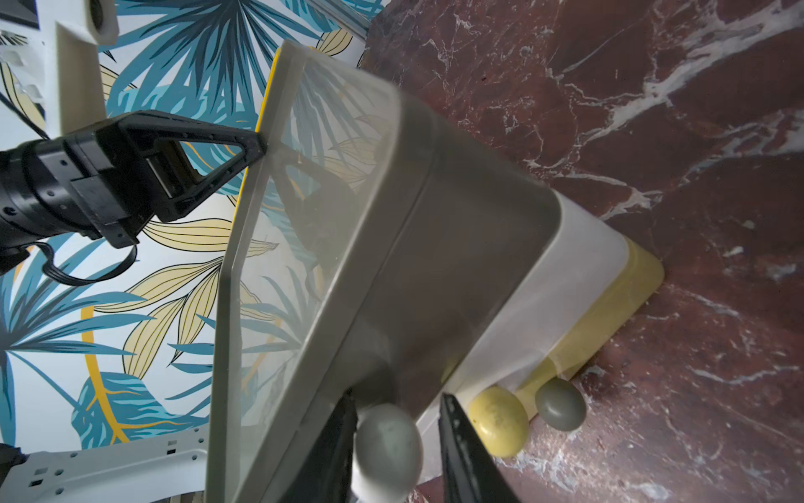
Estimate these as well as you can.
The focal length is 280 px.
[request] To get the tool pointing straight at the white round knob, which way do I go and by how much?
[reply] 0.3cm to the left, then 0.2cm down
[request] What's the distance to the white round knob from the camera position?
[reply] 8.3cm
